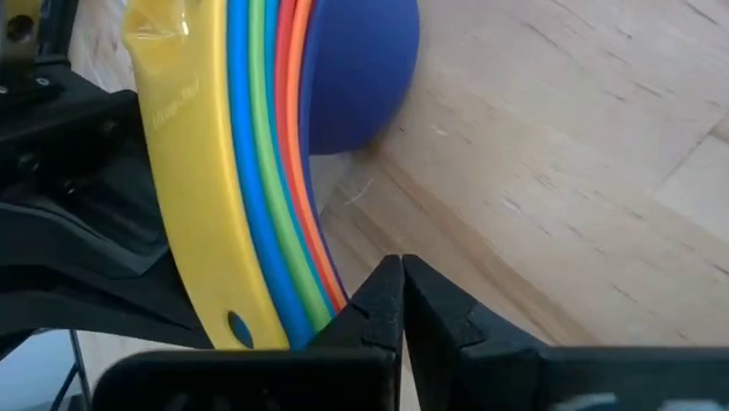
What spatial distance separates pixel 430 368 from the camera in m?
0.074

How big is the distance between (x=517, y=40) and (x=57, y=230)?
0.130 meters

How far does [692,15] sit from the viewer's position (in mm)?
85

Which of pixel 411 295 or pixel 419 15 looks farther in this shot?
pixel 419 15

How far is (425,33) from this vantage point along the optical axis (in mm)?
132

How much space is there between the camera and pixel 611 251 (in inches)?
3.66

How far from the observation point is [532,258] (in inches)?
4.15

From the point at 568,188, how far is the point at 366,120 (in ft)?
0.218

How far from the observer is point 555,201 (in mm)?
102

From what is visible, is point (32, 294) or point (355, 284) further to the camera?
point (355, 284)

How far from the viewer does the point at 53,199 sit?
9.2 centimetres

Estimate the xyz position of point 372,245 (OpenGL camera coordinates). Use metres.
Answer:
(0.003, -0.015, -0.143)

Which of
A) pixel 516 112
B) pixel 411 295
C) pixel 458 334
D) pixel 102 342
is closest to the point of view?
pixel 458 334

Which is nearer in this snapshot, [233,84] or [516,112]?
[233,84]

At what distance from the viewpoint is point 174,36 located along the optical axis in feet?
0.303

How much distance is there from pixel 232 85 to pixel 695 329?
0.114 meters

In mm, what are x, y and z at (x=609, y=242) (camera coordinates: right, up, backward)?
(61, -9, -94)

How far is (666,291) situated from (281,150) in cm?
9.3

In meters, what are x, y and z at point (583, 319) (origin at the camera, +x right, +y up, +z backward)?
(0.057, -0.029, -0.096)

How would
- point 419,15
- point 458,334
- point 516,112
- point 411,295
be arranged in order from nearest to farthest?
point 458,334, point 411,295, point 516,112, point 419,15

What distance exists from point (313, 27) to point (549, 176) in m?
0.073

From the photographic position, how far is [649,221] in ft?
0.290

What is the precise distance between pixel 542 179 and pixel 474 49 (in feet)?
0.155
